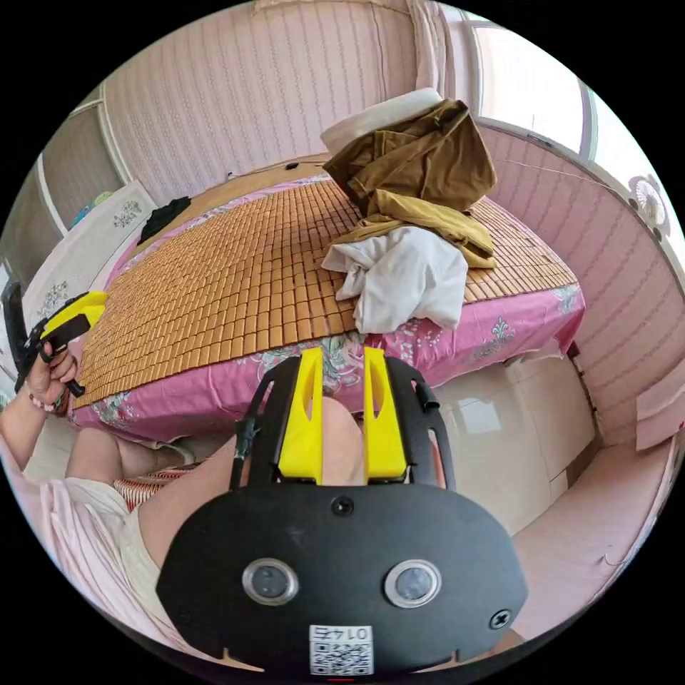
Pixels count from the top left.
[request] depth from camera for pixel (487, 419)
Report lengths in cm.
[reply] 78
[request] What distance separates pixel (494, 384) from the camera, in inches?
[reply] 34
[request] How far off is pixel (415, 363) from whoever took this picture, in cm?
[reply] 35
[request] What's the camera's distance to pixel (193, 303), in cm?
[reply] 44
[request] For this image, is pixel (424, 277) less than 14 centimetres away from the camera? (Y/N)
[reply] N
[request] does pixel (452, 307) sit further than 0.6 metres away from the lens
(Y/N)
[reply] N
